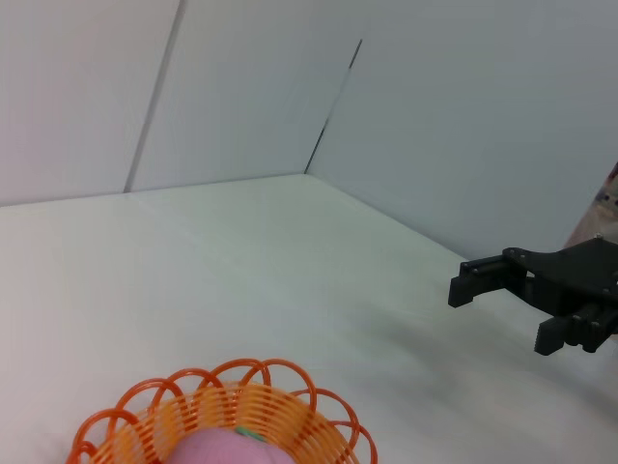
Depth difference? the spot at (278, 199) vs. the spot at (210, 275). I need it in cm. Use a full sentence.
Measured from the camera, the spot at (278, 199) sits behind the spot at (210, 275) by 24.5 centimeters.
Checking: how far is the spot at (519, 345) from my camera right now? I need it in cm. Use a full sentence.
The distance from the camera to the spot at (519, 345) is 61.7 centimeters.
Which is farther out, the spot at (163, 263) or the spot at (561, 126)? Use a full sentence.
As for the spot at (163, 263) and the spot at (561, 126), the farther away is the spot at (561, 126).
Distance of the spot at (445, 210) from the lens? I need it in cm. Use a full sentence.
The distance from the camera to the spot at (445, 210) is 82.0 centimeters.
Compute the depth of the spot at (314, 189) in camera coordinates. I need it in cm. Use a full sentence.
From the viewpoint of this photo, the spot at (314, 189) is 83.6 centimeters away.
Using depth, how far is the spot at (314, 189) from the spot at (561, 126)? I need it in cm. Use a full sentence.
The actual distance between the spot at (314, 189) and the spot at (561, 126) is close to 32.8 centimeters.
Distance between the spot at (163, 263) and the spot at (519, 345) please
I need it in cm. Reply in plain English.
Straight-line distance, the spot at (163, 263) to the spot at (519, 345): 37.7 centimeters.
